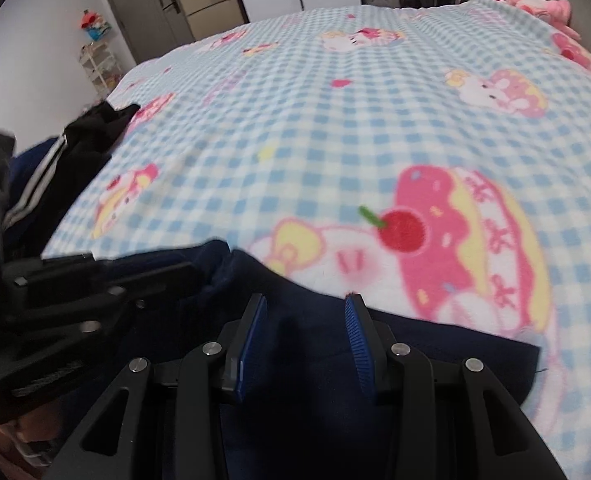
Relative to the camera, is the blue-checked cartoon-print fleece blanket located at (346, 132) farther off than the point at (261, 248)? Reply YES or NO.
YES

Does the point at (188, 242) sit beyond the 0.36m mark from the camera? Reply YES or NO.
NO

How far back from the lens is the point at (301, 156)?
0.21m.

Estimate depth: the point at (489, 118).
The point at (489, 118) sits about 0.19m away.

